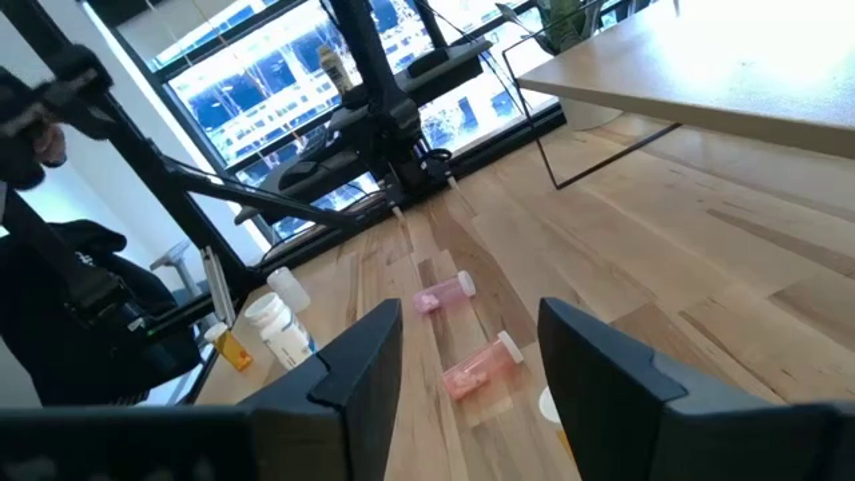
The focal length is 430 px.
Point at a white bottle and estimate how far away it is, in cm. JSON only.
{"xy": [271, 318], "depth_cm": 44.2}
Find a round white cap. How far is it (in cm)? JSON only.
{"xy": [218, 329], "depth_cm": 52.1}
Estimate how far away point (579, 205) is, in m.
0.487
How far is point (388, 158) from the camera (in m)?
0.718
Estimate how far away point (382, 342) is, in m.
0.079
